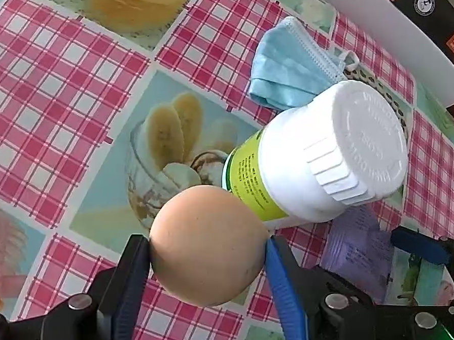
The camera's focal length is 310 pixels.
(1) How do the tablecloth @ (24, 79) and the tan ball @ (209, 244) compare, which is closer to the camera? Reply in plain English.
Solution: Between the tablecloth @ (24, 79) and the tan ball @ (209, 244), the one more in the foreground is the tan ball.
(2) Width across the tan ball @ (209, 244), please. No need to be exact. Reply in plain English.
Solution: Edge to edge, the tan ball @ (209, 244) spans 5 centimetres.
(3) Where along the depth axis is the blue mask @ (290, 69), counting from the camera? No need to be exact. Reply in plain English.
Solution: By my estimate, the blue mask @ (290, 69) is 21 centimetres from the camera.
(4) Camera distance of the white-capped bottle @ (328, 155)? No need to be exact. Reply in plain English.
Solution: The white-capped bottle @ (328, 155) is at a depth of 11 centimetres.
